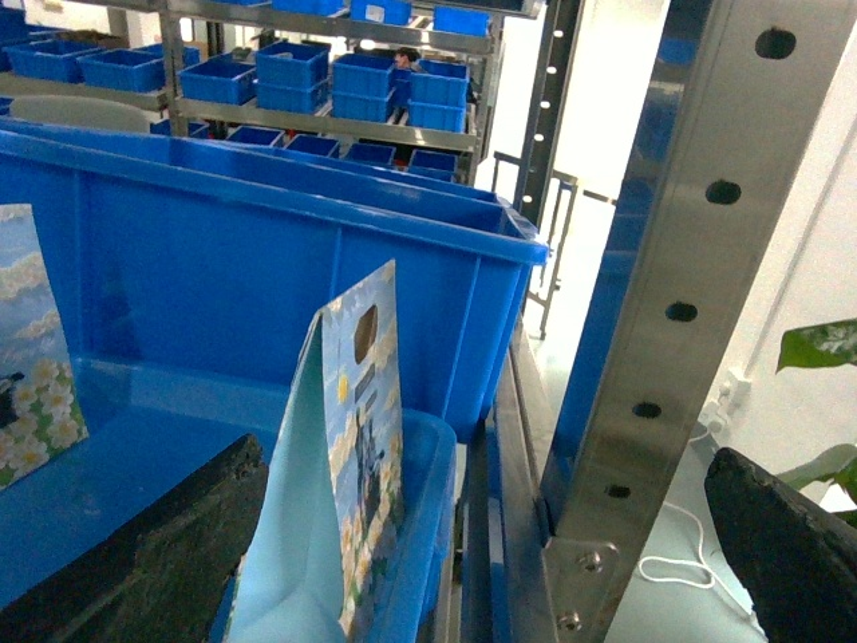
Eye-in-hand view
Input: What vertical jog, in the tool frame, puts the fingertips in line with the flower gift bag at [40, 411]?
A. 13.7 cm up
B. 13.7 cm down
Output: B. 13.7 cm down
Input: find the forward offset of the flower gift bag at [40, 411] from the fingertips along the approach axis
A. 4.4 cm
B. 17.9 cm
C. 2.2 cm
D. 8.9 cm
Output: B. 17.9 cm
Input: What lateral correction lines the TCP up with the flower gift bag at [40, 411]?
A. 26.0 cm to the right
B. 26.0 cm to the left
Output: B. 26.0 cm to the left
